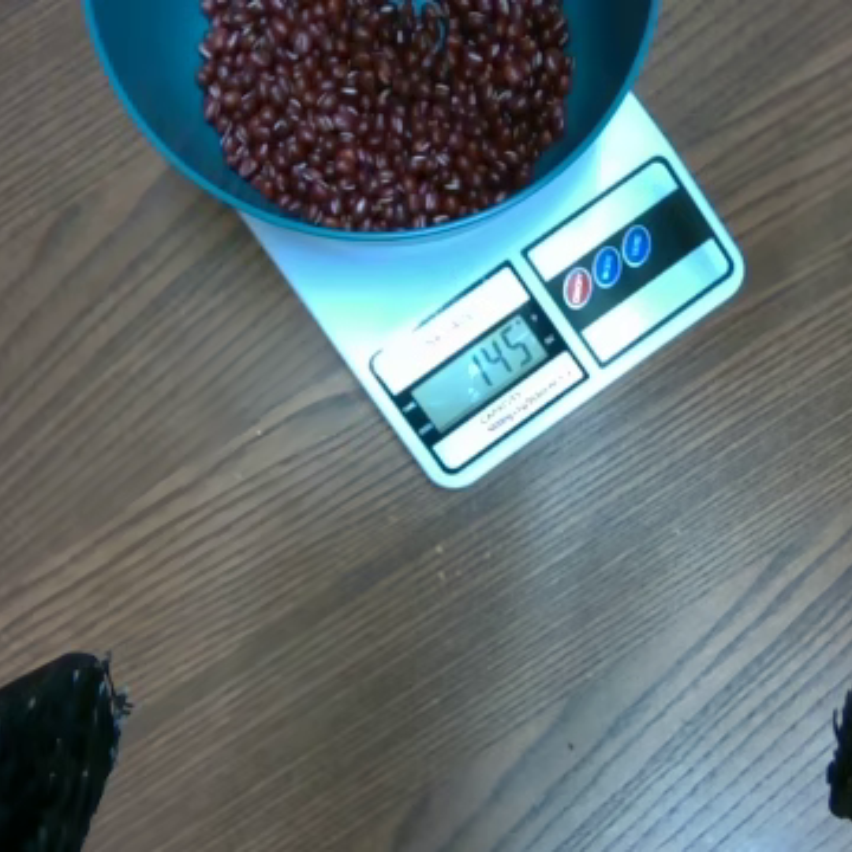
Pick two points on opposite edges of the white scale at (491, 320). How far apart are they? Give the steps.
Actual size ~ 15.2 cm
Edge pixels: (346, 360), (664, 136)
Size in pixels = sqrt((664 - 346)**2 + (360 - 136)**2) = 389 px
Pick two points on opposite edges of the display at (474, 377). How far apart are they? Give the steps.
Actual size ~ 5.1 cm
Edge pixels: (427, 412), (533, 336)
Size in pixels = sqrt((533 - 427)**2 + (412 - 336)**2) = 130 px
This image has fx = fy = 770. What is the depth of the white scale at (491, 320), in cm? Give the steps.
Depth = focal length * actual size / size in pixels = 770 * 15.2 / 389 = 30.1 cm
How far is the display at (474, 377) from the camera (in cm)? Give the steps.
Depth = focal length * actual size / size in pixels = 770 * 5.1 / 130 = 30.2 cm
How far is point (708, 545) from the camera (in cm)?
31.8
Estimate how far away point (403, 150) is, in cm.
26.3
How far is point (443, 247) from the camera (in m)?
0.297
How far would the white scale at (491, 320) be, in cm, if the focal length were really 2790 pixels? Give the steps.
Depth = focal length * actual size / size in pixels = 2790 * 15.2 / 389 = 109.0 cm
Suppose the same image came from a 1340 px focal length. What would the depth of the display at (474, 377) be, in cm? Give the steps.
Depth = focal length * actual size / size in pixels = 1340 * 5.1 / 130 = 52.6 cm
